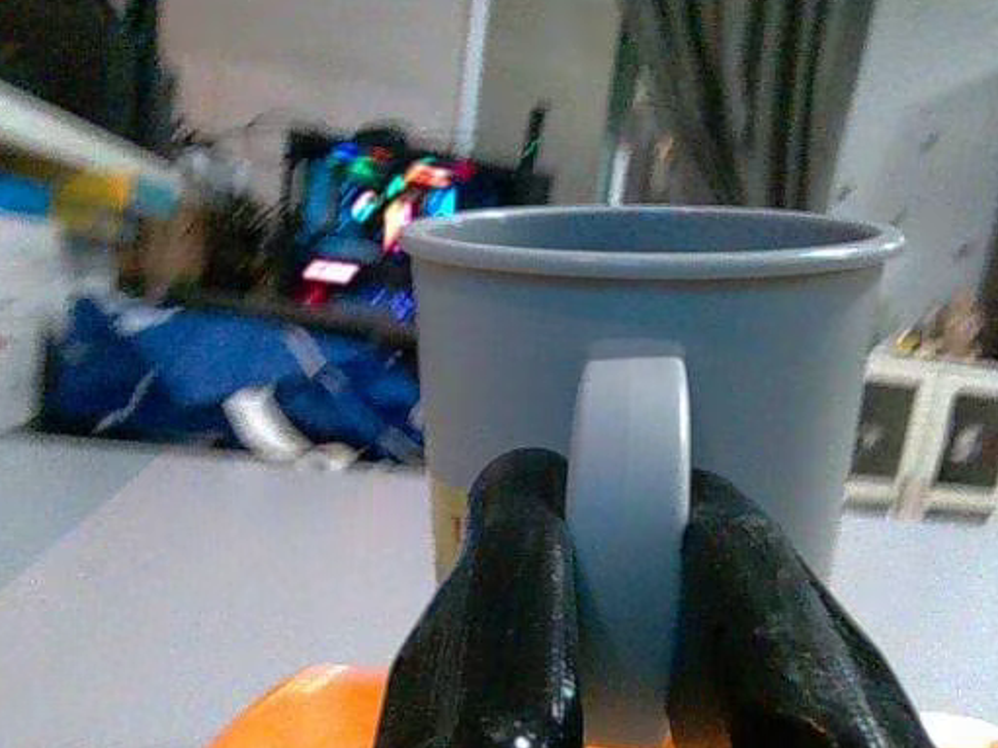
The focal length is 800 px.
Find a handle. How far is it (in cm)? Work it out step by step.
Location: (629, 469)
Endpoints: (576, 542), (681, 548)
Size in pixels = √((681 − 576)² + (548 − 542)²) = 105 px
Physical size ≈ 1.0 cm
Distance = focal length × physical size / size in pixels = 800 × 1.0 / 105 = 7.6 cm
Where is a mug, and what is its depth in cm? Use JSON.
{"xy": [643, 342], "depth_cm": 9.9}
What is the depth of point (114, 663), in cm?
37.6
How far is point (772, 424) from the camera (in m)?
0.112
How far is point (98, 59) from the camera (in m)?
0.948
